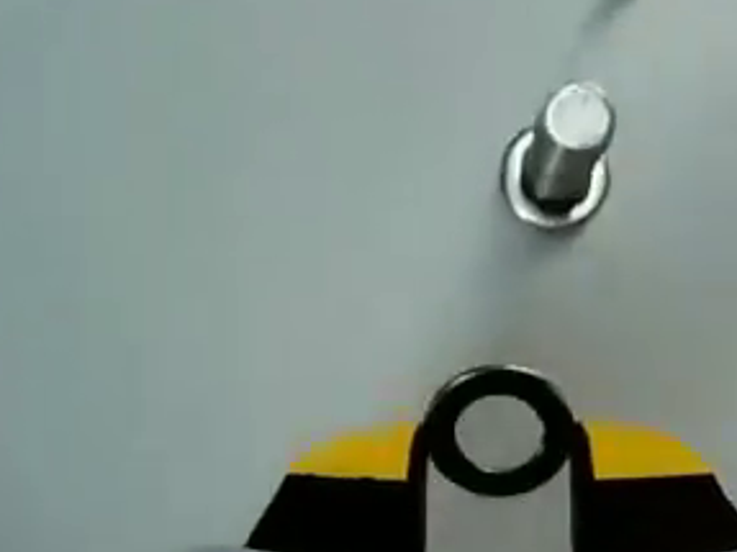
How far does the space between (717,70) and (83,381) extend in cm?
29.9

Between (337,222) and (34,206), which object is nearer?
(337,222)

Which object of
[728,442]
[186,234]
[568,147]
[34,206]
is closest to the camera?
[568,147]

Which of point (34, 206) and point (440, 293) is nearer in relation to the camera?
point (440, 293)

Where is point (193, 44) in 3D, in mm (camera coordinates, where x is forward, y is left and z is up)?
(221, 83, 98)

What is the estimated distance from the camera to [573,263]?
0.580 feet

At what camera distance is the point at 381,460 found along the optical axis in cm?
9.7

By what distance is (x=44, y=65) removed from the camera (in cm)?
24.6

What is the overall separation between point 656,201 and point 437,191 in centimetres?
7.9

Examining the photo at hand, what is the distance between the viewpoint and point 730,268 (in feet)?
0.534

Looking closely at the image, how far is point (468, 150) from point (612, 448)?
0.417 feet

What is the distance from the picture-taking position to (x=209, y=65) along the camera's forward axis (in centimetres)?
21.7

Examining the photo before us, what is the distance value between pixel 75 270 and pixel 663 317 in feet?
0.801

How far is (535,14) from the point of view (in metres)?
0.186

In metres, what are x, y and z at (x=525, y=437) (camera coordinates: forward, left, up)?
(0.177, -0.051, -0.057)

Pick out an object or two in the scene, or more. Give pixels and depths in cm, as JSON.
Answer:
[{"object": "washer", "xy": [494, 432], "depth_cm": 18.0}, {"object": "table", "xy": [199, 73], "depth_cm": 21.8}, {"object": "upright threaded stud", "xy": [561, 155], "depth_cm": 12.3}]

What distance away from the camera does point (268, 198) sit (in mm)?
205

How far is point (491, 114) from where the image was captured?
0.187 m
